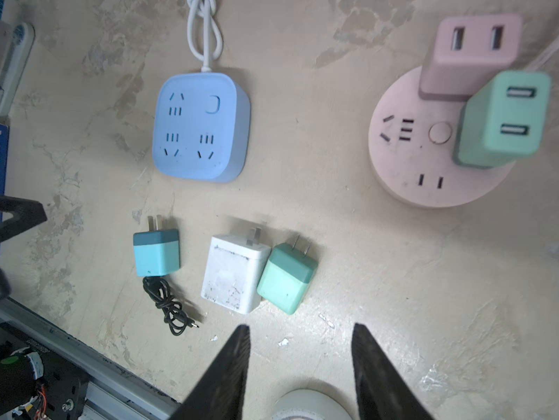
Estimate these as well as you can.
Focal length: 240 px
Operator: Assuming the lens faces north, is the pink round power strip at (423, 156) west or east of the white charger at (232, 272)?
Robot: East
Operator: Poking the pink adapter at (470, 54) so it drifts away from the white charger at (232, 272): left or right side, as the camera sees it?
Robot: Left
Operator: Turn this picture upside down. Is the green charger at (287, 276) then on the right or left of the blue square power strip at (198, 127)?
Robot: Left
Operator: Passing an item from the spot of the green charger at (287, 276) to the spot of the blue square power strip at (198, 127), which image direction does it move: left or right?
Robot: Left
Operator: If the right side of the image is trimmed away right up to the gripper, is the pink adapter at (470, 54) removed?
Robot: Yes
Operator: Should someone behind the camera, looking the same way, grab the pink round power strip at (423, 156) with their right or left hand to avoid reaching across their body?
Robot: Right
